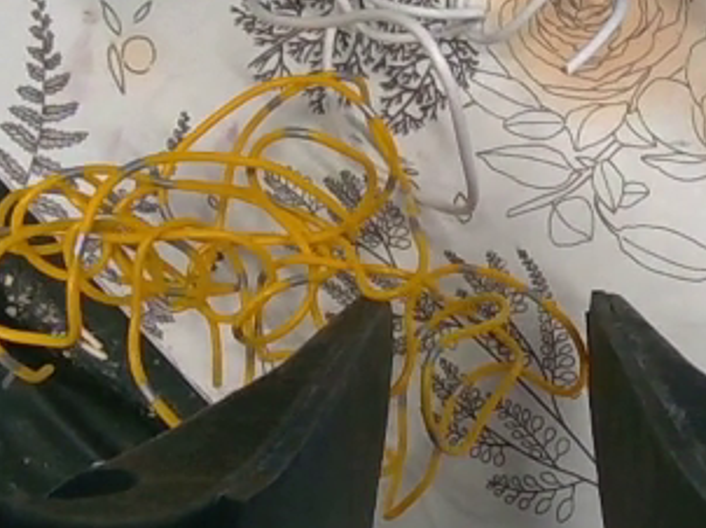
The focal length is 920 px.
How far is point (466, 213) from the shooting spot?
172mm

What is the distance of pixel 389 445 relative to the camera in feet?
0.584

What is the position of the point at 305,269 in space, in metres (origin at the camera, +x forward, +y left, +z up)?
(0.178, 0.008, -0.001)

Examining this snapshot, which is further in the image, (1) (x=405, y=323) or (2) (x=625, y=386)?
(1) (x=405, y=323)

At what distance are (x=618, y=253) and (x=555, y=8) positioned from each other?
1.86 inches

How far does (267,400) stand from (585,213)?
8.6 cm

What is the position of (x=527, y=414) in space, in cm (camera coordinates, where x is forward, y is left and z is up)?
(17.1, -3.3, -2.8)

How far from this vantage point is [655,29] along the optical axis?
161 mm

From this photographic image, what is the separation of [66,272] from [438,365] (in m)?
0.071

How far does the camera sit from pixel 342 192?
178 mm

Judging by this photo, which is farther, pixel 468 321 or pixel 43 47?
pixel 43 47

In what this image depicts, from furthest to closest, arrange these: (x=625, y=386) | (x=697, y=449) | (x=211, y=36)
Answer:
(x=211, y=36) → (x=625, y=386) → (x=697, y=449)

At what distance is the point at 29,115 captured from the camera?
0.638 ft

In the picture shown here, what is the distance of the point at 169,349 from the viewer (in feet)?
0.621

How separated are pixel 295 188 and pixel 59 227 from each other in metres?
0.045

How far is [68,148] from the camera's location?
0.192 metres

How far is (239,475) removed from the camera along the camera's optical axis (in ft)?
0.262

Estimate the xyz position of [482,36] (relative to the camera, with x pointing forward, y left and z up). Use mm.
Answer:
(169, -24, 43)

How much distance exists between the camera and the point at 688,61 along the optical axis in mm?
159

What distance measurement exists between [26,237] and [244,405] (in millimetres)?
103

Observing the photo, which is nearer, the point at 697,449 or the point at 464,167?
the point at 697,449

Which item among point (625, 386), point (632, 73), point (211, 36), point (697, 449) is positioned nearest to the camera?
point (697, 449)

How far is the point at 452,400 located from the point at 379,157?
0.157 feet
